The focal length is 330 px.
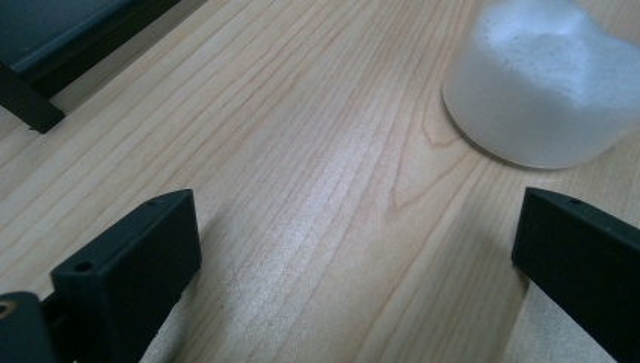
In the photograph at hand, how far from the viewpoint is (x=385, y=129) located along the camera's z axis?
4.36 inches

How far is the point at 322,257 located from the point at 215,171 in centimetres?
4.3

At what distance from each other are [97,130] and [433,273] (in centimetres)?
11.6

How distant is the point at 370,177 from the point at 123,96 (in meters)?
0.09

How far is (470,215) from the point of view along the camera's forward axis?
9.7cm

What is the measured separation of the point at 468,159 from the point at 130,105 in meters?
0.12

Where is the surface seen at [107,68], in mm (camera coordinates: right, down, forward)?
(-80, -42, 122)

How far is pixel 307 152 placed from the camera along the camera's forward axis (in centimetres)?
10.6

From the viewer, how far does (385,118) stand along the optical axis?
11.3cm

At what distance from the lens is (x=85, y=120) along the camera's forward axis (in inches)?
4.40

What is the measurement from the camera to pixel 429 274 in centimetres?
8.9

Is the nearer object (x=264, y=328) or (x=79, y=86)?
(x=264, y=328)

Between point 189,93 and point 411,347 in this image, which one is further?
point 189,93

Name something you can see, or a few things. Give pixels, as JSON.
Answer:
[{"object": "jar", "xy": [538, 85]}]

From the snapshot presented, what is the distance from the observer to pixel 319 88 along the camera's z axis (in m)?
0.12

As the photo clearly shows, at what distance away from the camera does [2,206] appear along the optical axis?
3.87 inches

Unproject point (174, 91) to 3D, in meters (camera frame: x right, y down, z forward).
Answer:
(-0.052, -0.032, 0.117)
